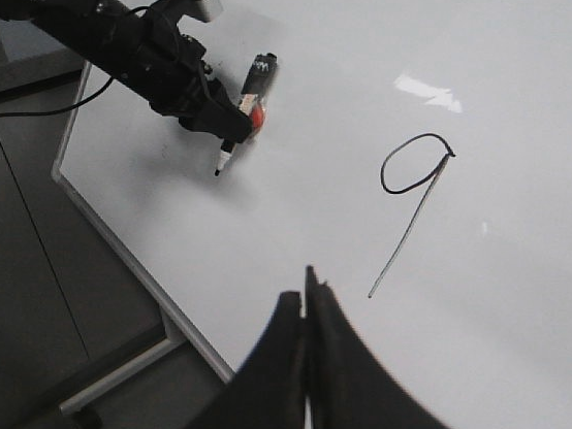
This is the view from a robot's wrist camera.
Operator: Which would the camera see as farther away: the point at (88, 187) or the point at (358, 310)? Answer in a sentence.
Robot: I think the point at (88, 187).
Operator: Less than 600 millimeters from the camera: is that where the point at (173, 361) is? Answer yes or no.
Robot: no
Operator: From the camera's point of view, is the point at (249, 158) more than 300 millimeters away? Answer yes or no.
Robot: yes
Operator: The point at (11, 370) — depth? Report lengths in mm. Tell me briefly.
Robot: Around 1163 millimeters.
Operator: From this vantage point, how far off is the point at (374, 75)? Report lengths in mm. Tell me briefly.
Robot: Somewhere near 454 millimeters.
